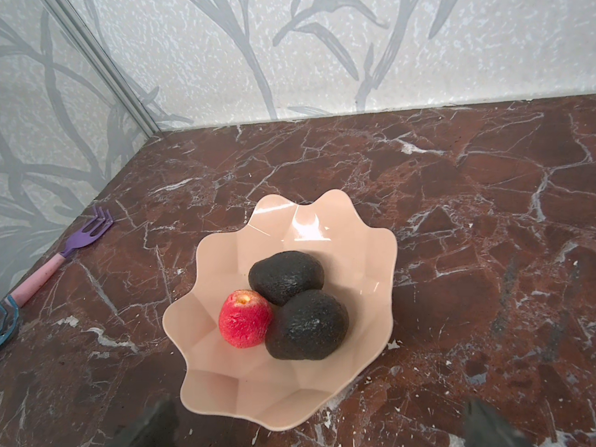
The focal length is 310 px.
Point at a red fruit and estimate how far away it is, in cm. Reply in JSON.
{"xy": [245, 313], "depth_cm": 31.4}
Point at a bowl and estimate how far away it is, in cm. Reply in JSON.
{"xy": [258, 388], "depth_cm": 29.5}
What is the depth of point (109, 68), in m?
0.74
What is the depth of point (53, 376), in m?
0.42
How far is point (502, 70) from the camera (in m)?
0.49
